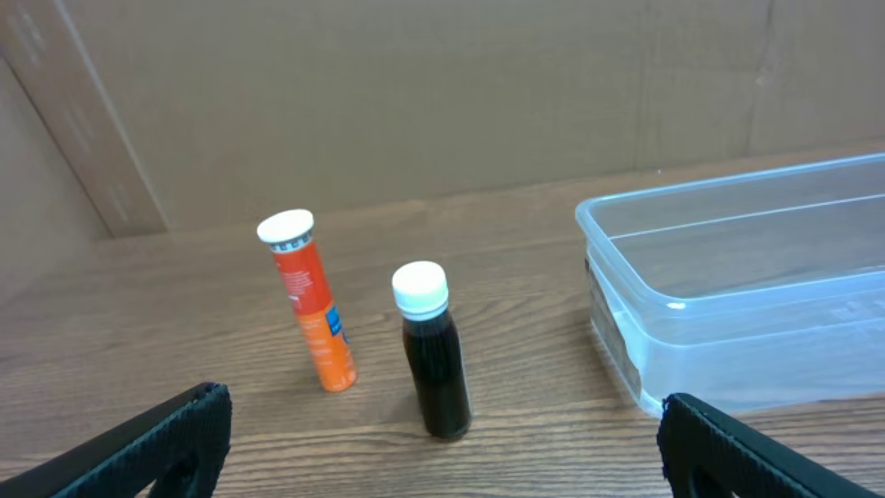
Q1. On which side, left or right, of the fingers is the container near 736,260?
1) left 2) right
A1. 2)

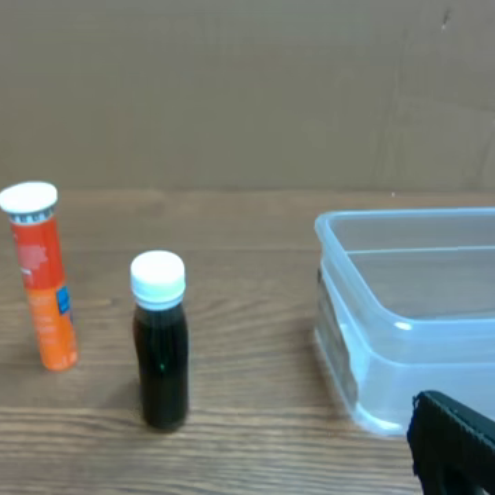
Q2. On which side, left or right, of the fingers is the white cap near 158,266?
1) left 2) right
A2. 1)

